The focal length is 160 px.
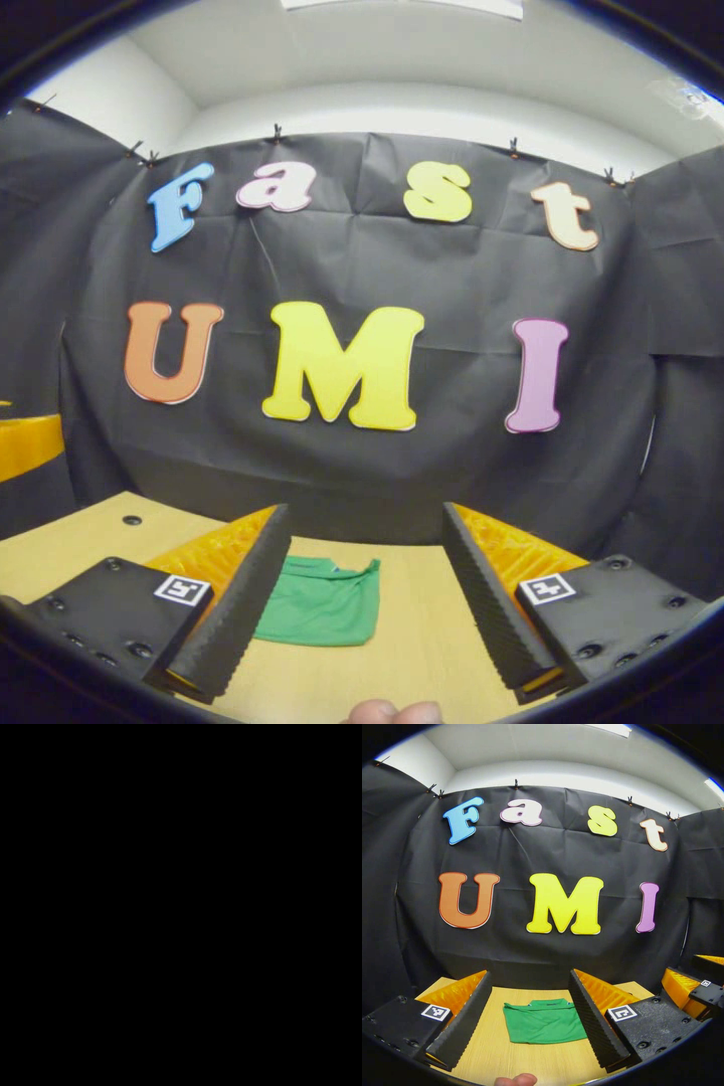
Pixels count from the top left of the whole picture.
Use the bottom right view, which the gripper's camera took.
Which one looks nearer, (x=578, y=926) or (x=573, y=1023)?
(x=573, y=1023)

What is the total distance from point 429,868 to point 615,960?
107.4 cm

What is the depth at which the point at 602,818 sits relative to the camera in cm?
76.4

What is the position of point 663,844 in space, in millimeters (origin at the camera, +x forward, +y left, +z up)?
(734, -770, 435)

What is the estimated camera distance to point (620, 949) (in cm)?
70.1

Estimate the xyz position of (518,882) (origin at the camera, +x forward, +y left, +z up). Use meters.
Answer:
(0.702, 0.108, 0.113)

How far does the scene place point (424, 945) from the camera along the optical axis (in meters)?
0.62

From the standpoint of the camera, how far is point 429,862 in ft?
2.14

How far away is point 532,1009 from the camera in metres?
0.50

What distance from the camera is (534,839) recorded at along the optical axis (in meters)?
0.72

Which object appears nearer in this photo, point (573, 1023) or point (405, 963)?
point (573, 1023)

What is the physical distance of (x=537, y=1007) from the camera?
518 millimetres

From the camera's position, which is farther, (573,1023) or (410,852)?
(410,852)

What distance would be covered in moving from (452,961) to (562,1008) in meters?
0.55

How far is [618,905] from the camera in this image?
0.71 metres

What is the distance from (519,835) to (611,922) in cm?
64.6

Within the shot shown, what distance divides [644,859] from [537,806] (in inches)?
26.80
